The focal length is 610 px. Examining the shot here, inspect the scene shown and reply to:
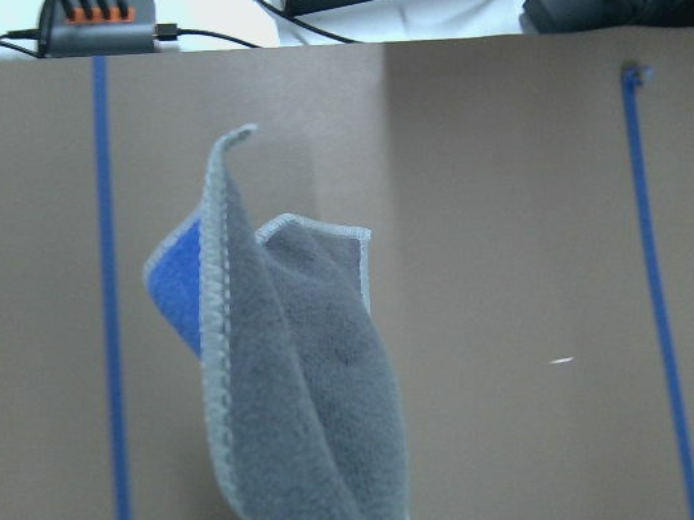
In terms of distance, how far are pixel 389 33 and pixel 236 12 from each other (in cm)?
14.0

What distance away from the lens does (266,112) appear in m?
0.456

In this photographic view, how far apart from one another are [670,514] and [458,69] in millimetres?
363

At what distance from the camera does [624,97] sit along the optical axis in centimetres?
49.3

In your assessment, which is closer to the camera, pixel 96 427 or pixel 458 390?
pixel 96 427

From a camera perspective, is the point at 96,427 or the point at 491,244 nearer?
the point at 96,427

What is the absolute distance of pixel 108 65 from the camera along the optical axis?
0.447m

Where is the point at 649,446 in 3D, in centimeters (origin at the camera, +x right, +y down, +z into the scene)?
(22.0, 13.6, 45.3)

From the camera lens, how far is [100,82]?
1.460 ft

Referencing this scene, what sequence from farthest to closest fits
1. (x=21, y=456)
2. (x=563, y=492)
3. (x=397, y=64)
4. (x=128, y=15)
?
(x=128, y=15)
(x=397, y=64)
(x=563, y=492)
(x=21, y=456)

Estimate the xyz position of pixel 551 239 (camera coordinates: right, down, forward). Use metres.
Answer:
(0.154, -0.015, 0.468)

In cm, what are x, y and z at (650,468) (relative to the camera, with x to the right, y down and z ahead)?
(22.0, 15.2, 45.0)

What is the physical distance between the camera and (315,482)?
0.152 meters

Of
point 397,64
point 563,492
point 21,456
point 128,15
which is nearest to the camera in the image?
point 21,456

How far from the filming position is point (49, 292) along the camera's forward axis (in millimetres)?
420

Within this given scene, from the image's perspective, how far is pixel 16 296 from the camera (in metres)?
0.417

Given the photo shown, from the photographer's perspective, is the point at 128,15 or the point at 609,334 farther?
the point at 128,15

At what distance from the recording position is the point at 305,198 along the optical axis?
1.480 feet

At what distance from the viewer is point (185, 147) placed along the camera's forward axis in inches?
17.55

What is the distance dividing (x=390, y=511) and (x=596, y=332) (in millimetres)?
340

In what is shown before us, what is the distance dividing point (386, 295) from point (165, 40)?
30.5 centimetres

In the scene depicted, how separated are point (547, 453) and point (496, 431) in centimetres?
4.0

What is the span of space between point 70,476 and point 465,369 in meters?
0.282
